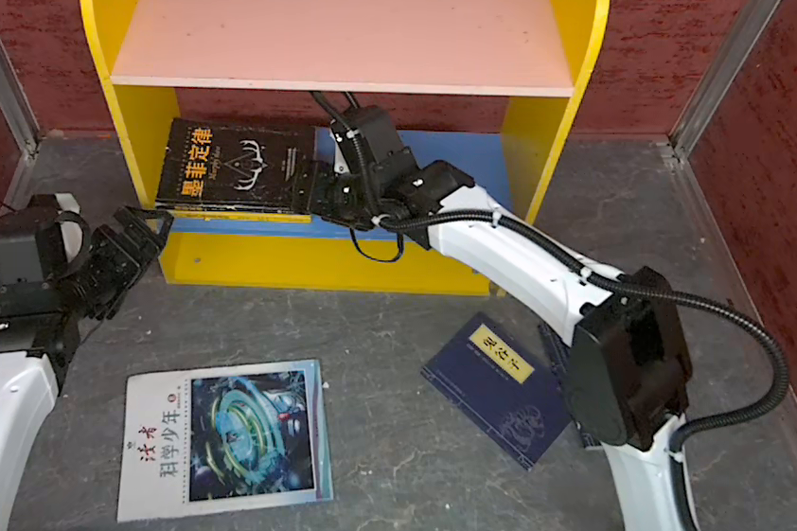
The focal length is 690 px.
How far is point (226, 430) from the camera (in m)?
0.890
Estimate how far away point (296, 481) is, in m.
0.850
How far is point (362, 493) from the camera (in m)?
0.847
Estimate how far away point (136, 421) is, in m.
0.902
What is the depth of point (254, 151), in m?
0.982
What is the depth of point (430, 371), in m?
0.945
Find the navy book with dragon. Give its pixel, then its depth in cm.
(525, 429), 89.9 cm
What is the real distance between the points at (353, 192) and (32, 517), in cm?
54.6
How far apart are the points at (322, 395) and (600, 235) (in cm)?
53.6
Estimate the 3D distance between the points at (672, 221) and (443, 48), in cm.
62.0
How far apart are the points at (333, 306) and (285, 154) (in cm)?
23.9
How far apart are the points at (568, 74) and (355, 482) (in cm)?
55.0
